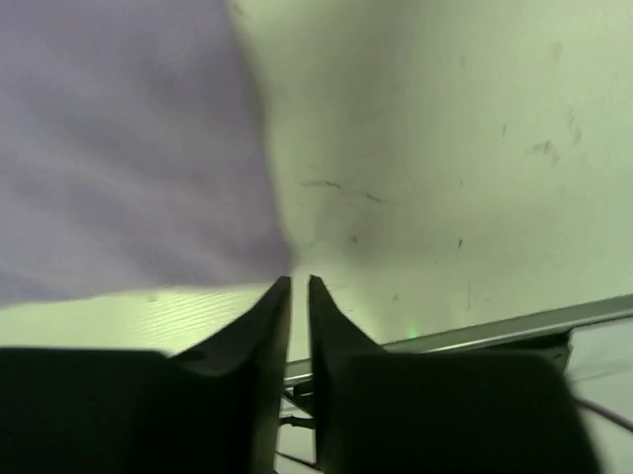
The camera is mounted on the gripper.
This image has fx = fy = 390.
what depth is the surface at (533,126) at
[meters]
0.138
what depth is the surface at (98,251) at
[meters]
0.175
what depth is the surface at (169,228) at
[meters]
0.167
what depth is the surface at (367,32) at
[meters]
0.112
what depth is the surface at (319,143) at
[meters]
0.139
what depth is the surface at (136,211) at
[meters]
0.159
